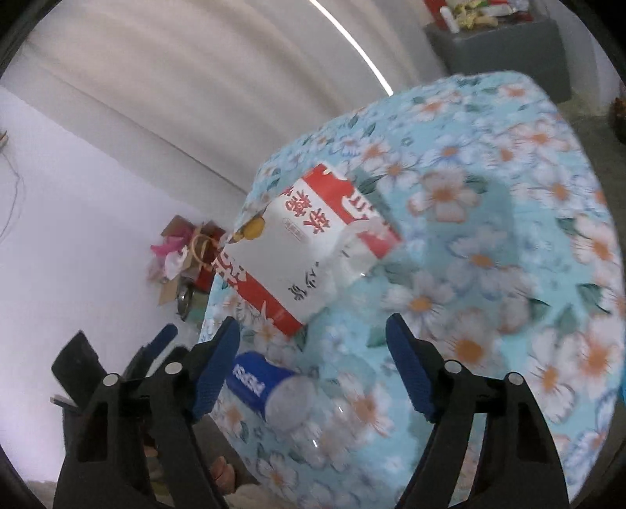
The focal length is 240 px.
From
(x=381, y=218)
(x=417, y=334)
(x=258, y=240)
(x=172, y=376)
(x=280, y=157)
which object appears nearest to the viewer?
(x=172, y=376)

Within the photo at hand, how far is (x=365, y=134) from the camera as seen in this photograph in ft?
1.076

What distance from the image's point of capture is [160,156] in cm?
103.4

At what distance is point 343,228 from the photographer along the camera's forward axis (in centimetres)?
22.7

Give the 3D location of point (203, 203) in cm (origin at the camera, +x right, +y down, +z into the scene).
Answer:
(-61.4, -31.4, 125.2)

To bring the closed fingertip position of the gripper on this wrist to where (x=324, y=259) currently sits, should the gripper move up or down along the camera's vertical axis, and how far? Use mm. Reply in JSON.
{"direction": "up", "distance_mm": 36}

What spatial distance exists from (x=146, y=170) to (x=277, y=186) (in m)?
1.011

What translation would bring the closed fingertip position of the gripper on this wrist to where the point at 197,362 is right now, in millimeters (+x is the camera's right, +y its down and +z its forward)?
(-42, 1, -54)

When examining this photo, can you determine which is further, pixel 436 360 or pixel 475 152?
pixel 475 152

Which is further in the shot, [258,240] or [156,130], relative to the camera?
[156,130]

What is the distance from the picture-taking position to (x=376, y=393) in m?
0.177

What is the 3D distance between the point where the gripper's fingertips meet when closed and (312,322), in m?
0.131

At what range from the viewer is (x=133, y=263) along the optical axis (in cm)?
130.5

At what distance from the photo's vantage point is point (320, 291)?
9.90 inches

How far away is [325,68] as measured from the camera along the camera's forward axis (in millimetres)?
757

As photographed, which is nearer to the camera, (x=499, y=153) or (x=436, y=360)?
(x=436, y=360)

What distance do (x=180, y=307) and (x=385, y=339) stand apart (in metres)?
1.454

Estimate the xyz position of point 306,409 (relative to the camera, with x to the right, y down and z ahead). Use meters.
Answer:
(-0.005, 0.148, 0.204)

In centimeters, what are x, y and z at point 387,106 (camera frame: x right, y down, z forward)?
(12.6, -24.9, 32.2)

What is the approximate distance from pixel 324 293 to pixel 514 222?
0.664 ft

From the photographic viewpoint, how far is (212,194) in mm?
1308

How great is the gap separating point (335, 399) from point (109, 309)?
1636 millimetres

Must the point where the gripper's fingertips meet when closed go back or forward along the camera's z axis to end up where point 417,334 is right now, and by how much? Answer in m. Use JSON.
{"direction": "forward", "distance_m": 0.046}

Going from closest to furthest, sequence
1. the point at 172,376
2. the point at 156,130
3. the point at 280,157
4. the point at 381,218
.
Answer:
the point at 172,376
the point at 381,218
the point at 280,157
the point at 156,130

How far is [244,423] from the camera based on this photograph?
25.4cm

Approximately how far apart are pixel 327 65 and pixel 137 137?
1.015 meters

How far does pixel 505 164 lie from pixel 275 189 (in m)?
0.380
